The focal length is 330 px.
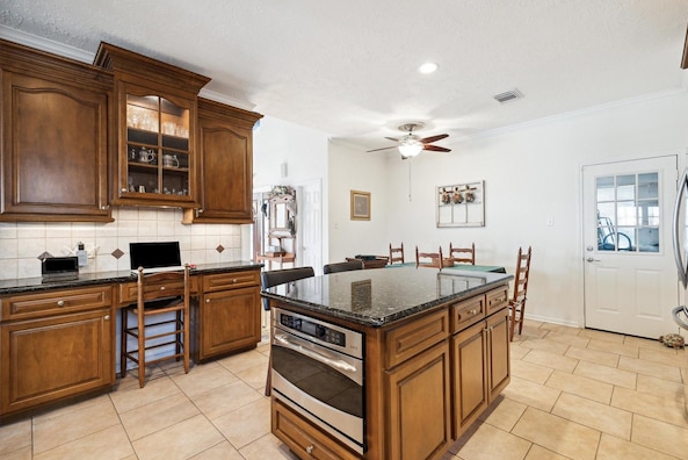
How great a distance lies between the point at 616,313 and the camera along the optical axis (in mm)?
3782

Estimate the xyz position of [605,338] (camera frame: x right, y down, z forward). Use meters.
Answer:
(2.90, 1.20, 3.64)

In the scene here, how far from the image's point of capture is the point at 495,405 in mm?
2325

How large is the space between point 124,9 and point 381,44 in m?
1.79

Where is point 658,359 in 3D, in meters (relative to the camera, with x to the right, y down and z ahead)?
(2.93, 1.20, 3.05)

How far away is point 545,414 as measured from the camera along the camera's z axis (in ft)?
7.26

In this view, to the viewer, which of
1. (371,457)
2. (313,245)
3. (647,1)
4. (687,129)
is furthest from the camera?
(313,245)

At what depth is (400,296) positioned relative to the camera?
1.68m

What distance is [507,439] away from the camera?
197 cm

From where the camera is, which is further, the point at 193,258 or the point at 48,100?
the point at 193,258

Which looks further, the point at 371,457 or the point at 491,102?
the point at 491,102

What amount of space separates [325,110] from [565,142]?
3.05 m

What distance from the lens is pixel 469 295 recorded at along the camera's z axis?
1.85 metres

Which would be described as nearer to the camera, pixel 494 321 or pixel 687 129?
pixel 494 321

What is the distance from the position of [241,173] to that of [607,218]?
166 inches

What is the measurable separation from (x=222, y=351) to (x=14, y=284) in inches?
62.7

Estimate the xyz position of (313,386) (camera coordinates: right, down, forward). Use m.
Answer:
(-0.14, 0.75, 1.62)

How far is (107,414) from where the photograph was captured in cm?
233

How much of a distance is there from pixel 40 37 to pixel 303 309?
2969 mm

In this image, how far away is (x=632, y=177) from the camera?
12.1 feet

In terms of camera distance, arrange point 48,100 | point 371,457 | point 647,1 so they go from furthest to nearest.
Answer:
point 48,100 > point 647,1 > point 371,457

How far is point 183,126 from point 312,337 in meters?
2.48

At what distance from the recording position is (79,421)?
225 centimetres
